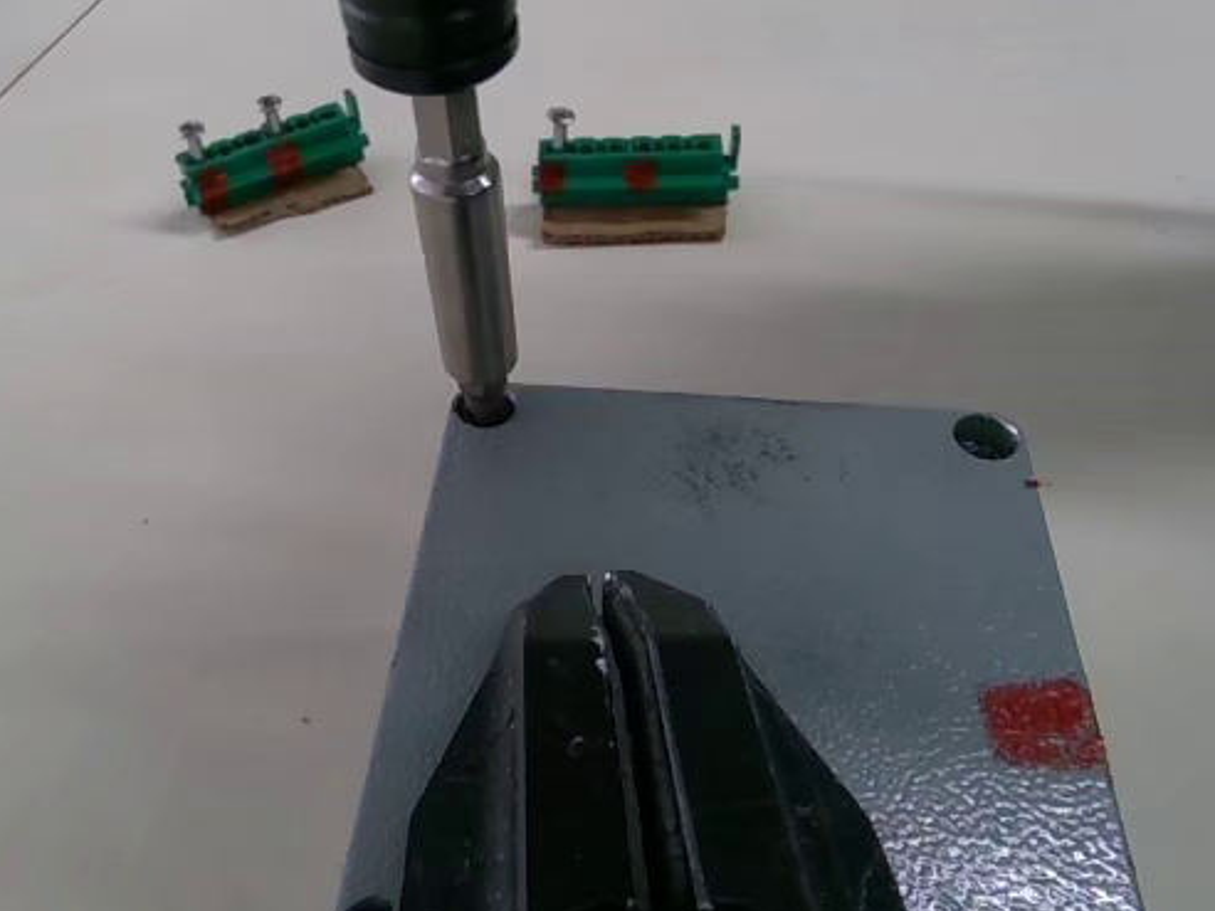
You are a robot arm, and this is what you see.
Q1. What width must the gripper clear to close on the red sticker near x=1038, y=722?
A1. 1.1 cm.

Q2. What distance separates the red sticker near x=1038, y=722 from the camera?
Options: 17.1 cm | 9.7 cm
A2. 9.7 cm

